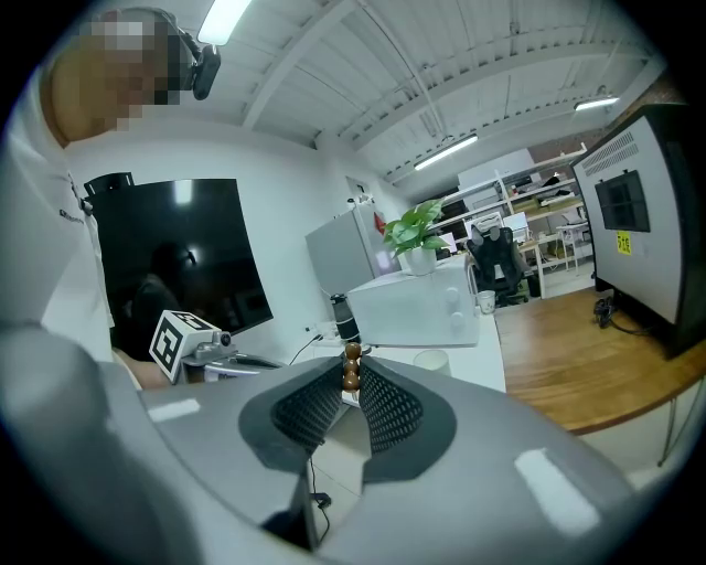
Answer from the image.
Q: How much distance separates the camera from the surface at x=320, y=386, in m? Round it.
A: About 0.08 m.
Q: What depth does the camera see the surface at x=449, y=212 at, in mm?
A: About 3888 mm.
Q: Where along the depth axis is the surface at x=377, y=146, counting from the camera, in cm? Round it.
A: About 235 cm.
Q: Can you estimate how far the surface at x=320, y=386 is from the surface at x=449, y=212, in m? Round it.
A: About 4.93 m.
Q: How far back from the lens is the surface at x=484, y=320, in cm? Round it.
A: About 53 cm.
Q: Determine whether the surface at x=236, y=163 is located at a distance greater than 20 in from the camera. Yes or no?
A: Yes.
